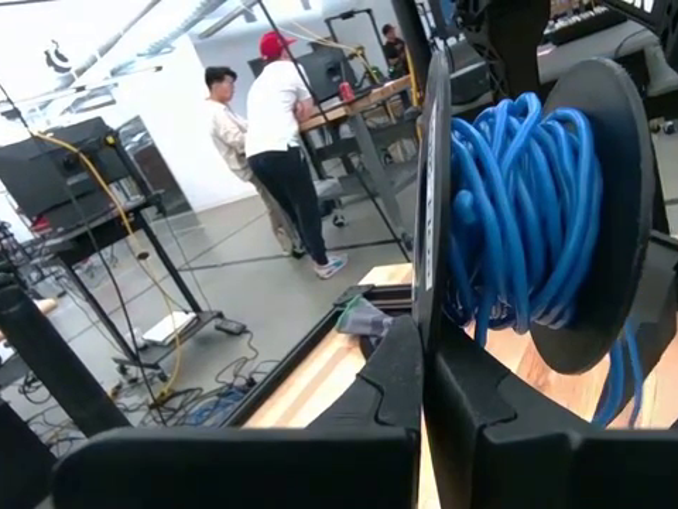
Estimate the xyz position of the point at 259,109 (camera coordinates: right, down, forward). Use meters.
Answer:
(-0.497, -0.917, 2.957)

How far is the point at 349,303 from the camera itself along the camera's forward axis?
2.564 ft

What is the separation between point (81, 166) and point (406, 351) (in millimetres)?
2857

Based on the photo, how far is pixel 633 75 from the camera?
758 mm

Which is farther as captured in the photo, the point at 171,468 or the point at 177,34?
the point at 177,34

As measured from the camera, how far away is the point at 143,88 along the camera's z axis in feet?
17.788

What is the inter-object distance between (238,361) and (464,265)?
2638mm

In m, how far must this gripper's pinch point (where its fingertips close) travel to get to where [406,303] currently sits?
0.661

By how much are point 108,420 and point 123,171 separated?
54.97 inches

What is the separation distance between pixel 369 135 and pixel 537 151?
302.0 cm

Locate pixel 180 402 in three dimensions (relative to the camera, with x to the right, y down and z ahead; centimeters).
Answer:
(-82.3, 77.1, 245.7)

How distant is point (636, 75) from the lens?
2.484 ft

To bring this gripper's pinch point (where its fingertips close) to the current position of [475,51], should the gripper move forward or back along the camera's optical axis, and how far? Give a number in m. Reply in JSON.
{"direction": "forward", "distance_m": 0.320}

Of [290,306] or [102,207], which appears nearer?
[102,207]

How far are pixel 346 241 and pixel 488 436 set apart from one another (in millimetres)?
3543

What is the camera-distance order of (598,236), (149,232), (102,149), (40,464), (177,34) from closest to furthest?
(598,236)
(40,464)
(102,149)
(149,232)
(177,34)

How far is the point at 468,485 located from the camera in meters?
0.065

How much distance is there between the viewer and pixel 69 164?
2.524 metres

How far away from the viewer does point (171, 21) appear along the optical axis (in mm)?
5287

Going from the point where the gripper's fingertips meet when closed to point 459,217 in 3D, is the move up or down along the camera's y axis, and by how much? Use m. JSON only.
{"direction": "up", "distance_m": 0.028}

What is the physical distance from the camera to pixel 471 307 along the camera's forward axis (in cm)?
10.2

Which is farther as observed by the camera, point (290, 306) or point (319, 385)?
point (290, 306)

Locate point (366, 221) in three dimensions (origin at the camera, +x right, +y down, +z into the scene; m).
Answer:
(0.238, -0.276, 3.813)

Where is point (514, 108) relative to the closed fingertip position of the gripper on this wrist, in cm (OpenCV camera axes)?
(2.4, -5.7, 0.4)

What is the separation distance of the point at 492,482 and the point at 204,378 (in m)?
2.736

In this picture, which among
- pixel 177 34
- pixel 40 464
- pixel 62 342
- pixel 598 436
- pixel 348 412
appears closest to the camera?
pixel 598 436

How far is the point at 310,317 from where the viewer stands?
2.728m
